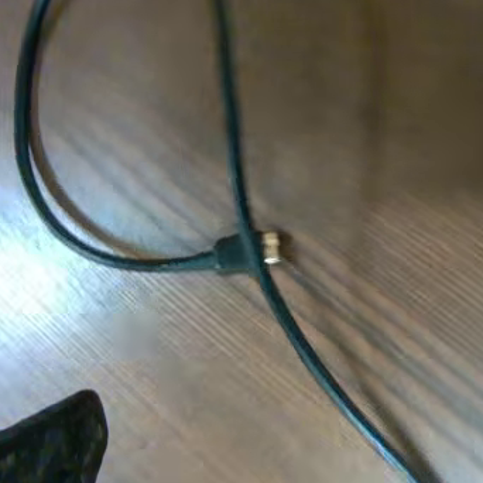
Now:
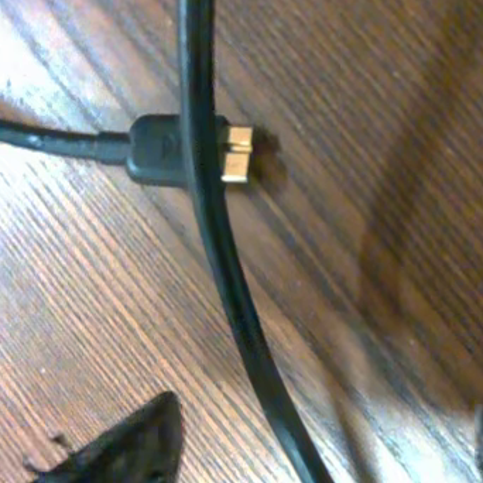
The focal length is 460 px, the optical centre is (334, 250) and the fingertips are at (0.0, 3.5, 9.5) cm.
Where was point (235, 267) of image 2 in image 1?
[283, 307]
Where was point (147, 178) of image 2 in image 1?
[226, 271]
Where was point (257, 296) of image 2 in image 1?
[300, 322]
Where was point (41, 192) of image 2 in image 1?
[168, 295]
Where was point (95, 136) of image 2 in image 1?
[193, 256]
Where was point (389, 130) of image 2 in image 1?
[346, 214]
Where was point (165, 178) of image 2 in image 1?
[236, 269]
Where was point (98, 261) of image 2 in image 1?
[206, 326]
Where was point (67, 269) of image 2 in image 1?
[189, 335]
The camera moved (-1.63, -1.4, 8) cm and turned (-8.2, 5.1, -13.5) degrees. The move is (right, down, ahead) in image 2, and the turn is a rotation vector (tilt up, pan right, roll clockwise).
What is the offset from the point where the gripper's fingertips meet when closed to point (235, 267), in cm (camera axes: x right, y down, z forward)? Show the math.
In image 1: (283, 307)
Lens distortion: small
Corrected for the turn = (283, 307) rotated by (8.2, -5.1, 13.5) degrees = (237, 223)
Parallax in y = 223 - 267 = -44 px
Pixels from centre = 223 - 250 = -27 px
Depth = (focal length × move down - pixels from centre × move ahead) / parallax = (460 × (-1.4) - (-27) × 8) / (-44) = (-644 - (-216)) / (-44) = -428 / (-44) = 9.7 cm
Right of the camera = (x - centre x) × depth / focal length = (235 - 334) × 9.7 / 460 = -2.1 cm
Down from the camera = (y - centre y) × depth / focal length = (267 - 250) × 9.7 / 460 = 0.4 cm
From the fingertips = (right, down, depth) - fingertips = (-2.1, 0.4, 9.7) - (0.0, 3.5, 9.5) = (-2.1, -3.1, 0.2) cm
Between the fingers? no
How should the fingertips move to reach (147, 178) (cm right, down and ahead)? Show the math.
In image 1: (226, 271)
Lens distortion: small
Corrected for the turn = (226, 271) rotated by (8.2, -5.1, 13.5) degrees = (187, 174)
Parallax in x = 187 - 147 = 40 px
Pixels from centre = 187 - 334 = -147 px
Depth = (focal length × move right - pixels from centre × move ahead) / parallax = (460 × (-1.63) - (-147) × 8) / 40 = (-749.8 - (-1176)) / 40 = 426.2 / 40 = 10.7 cm
Right of the camera = (x - centre x) × depth / focal length = (147 - 334) × 10.7 / 460 = -4.3 cm
Down from the camera = (y - centre y) × depth / focal length = (178 - 250) × 10.7 / 460 = -1.7 cm
From the fingertips = (right, down, depth) - fingertips = (-4.3, -1.7, 10.7) - (0.0, 3.5, 9.5) = (-4.3, -5.2, 1.2) cm
Between the fingers? no
